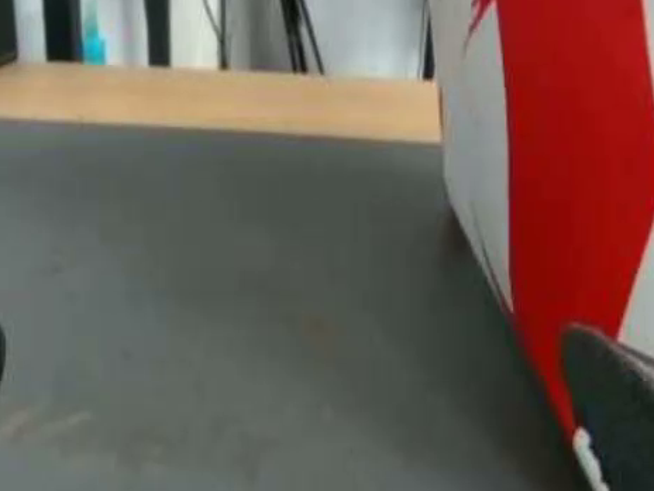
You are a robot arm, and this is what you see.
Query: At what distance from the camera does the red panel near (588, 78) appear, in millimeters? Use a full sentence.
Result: Relative to the camera, the red panel near (588, 78) sits at a depth of 196 mm.
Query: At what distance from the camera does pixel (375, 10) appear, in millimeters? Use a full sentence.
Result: Relative to the camera, pixel (375, 10) sits at a depth of 2986 mm.
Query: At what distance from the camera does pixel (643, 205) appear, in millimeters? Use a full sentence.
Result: Relative to the camera, pixel (643, 205) sits at a depth of 183 mm.
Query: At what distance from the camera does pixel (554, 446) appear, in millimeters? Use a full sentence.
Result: Relative to the camera, pixel (554, 446) sits at a depth of 264 mm.
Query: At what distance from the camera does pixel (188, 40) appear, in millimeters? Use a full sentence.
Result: Relative to the camera, pixel (188, 40) sits at a depth of 1911 mm.
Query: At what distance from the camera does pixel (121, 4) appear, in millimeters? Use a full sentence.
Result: Relative to the camera, pixel (121, 4) sits at a depth of 1493 mm.
